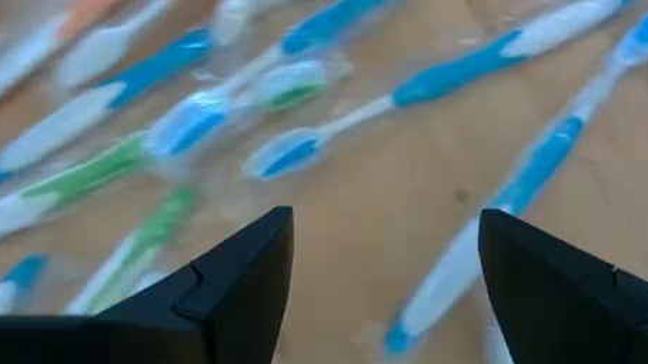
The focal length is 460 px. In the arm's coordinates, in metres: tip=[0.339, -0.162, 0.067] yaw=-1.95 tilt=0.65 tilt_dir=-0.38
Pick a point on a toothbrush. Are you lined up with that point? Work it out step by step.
Toothbrush: pixel (296, 149)
Going straight down, the gripper lands at: (369, 251)
Gap right in the picture ≈ -0.028 m
Gap up in the picture ≈ 0.037 m
Picture right, in the arm's axes = (cos(yaw), sin(yaw)) = (cos(-1.95), sin(-1.95)) = (-0.370, -0.929)
Picture up, in the arm's axes = (-sin(yaw), cos(yaw)) = (0.929, -0.370)
Move = gap right * picture right + gap up * picture up = -0.028 * (-0.370, -0.929) + 0.037 * (0.929, -0.370) = (0.045, 0.012) m
Goal = tip + move = (0.339, -0.162) + (0.045, 0.012) = (0.384, -0.150) m
Distance to move = sqrt(0.045^2 + 0.012^2) = 0.047 m
Lined up (within 0.02 m)? 0.047 >= 0.02, so no
